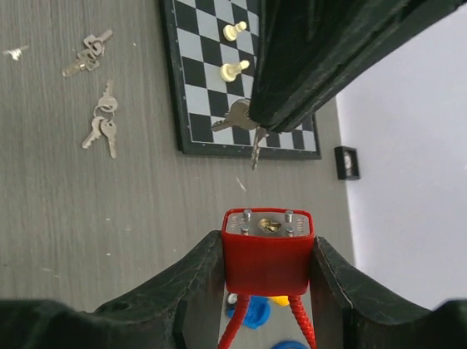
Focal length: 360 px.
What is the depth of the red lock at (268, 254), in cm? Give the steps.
Actual size ≈ 3.4 cm
Endpoints: (268, 208), (268, 296)
Size in pixels = 296 - 208 = 88 px
Distance = focal length * actual size / size in pixels = 360 * 3.4 / 88 = 13.9 cm
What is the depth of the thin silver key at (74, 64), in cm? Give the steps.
Actual size ≈ 3.3 cm
Endpoints: (64, 68), (95, 57)
Size in pixels = sqrt((95 - 64)^2 + (68 - 57)^2) = 33 px
Distance = focal length * actual size / size in pixels = 360 * 3.3 / 33 = 36.0 cm
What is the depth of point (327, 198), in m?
0.70
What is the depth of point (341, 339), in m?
0.07
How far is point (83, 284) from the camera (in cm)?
33.3
